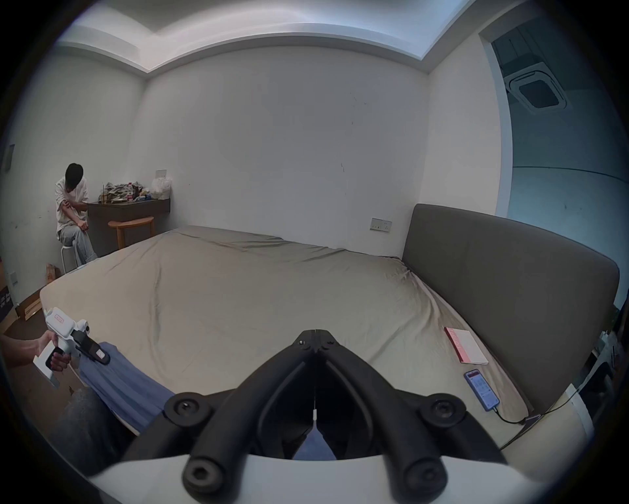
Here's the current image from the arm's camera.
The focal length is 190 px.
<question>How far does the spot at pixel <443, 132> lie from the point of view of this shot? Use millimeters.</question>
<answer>979 millimeters.</answer>
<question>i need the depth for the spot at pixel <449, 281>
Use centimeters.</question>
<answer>81.4 centimeters.</answer>
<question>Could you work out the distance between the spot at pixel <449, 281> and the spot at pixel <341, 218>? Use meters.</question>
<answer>0.916 meters.</answer>
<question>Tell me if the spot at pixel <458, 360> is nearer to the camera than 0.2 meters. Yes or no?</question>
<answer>No.</answer>
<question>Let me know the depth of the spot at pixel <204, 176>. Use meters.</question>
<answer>1.389 meters.</answer>
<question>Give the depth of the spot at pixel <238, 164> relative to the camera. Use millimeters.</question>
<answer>1357 millimeters.</answer>
